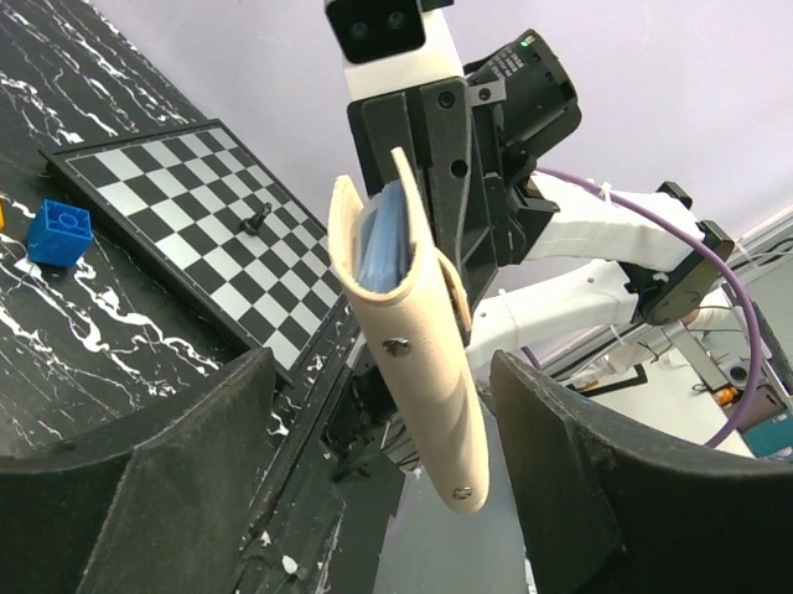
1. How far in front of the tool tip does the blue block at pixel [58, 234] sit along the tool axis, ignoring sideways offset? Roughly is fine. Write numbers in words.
nineteen centimetres
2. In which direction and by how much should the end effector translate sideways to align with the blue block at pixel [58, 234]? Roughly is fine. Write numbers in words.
left by twenty-five centimetres
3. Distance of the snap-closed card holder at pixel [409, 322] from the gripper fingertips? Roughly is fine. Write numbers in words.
four centimetres
